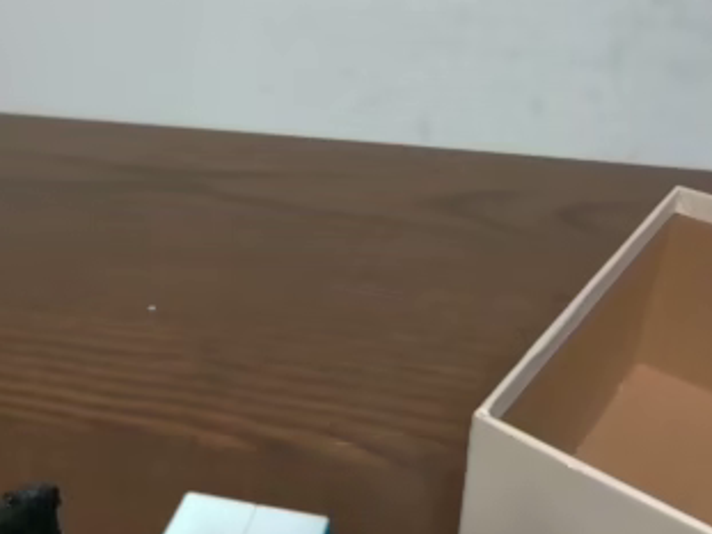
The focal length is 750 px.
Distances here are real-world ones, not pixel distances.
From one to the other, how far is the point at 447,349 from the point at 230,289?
0.13 metres

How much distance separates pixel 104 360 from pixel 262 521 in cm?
17.9

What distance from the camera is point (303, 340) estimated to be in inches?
15.70

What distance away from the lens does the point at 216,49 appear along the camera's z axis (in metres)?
0.61

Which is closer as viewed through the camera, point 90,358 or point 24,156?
point 90,358

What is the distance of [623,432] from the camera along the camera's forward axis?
339 mm

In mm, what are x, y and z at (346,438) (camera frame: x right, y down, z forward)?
(-4, 77, 338)

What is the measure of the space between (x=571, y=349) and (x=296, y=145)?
0.40m

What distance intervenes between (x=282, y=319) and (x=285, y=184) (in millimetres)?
170

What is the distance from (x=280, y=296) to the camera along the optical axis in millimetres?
432

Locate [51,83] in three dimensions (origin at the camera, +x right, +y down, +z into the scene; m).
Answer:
(-0.259, -0.156, 0.651)

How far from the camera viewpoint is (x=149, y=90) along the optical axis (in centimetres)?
63.8

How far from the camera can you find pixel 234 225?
0.50 metres

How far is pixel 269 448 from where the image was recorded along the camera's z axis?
1.092ft

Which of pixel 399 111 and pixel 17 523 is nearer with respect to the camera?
pixel 17 523

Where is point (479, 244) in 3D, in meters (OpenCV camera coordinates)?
(0.081, -0.015, 0.483)

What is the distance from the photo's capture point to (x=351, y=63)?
59.1cm

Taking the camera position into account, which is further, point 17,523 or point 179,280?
point 179,280

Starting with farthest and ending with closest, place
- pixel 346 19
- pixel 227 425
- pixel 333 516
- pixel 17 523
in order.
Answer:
pixel 346 19 > pixel 227 425 > pixel 333 516 > pixel 17 523

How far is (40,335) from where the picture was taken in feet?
1.32

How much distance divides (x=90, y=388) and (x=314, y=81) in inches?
12.98

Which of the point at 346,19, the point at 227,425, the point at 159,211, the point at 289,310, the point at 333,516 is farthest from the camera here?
the point at 346,19

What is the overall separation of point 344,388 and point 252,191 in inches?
8.85
